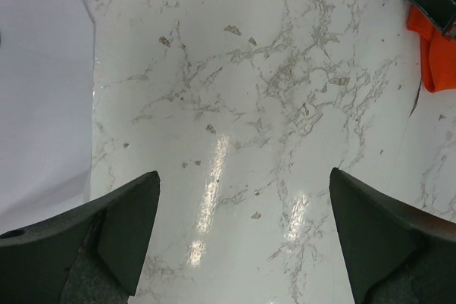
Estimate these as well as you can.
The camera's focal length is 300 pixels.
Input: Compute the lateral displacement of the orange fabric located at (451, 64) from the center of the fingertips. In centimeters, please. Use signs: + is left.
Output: -24.2
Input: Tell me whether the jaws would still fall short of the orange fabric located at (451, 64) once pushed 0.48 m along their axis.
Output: nope
